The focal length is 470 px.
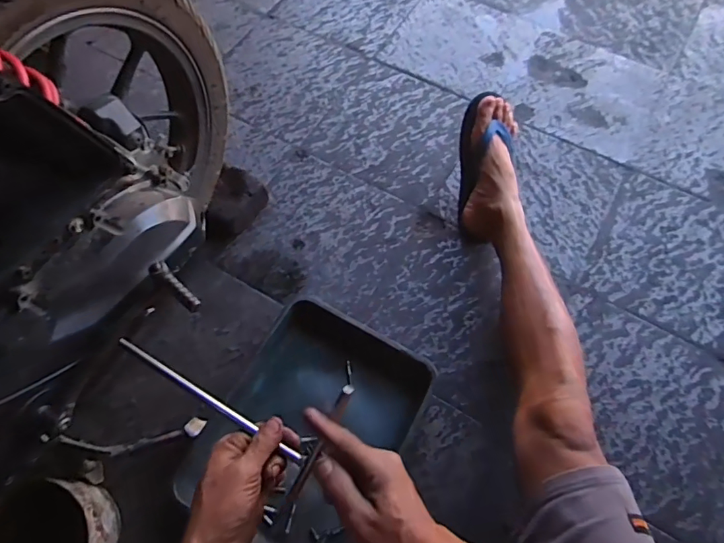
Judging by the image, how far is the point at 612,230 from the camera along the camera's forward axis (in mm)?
866

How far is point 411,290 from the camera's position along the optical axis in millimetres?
835

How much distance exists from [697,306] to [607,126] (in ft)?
1.310

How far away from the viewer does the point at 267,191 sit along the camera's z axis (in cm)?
89.5

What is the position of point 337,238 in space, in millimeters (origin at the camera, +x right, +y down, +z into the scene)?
(-46, -61, 879)

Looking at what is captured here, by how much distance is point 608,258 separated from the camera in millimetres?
846

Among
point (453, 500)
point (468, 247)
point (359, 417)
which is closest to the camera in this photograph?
point (453, 500)

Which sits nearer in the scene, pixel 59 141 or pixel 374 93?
pixel 59 141

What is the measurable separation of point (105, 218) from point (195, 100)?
0.304m

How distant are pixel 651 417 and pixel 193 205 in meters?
0.736

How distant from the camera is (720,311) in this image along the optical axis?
798 mm

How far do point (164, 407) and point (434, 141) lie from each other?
2.319 feet

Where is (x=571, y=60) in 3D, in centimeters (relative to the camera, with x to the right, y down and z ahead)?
(46.2, -46.7, 104.7)

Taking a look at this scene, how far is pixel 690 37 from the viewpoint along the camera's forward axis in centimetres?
105.6

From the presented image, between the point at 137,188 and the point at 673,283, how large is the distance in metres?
0.851

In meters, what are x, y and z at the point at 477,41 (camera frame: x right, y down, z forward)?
(0.263, -0.523, 1.078)

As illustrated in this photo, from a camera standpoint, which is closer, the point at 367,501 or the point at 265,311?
the point at 367,501

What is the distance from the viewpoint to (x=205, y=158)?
79.2cm

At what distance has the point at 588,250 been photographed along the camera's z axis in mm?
853

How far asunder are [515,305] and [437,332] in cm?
14.4

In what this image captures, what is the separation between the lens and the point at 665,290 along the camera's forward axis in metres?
0.818

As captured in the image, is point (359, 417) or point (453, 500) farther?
point (359, 417)

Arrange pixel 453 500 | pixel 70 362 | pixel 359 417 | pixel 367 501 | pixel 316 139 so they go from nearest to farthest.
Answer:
pixel 367 501, pixel 70 362, pixel 453 500, pixel 359 417, pixel 316 139
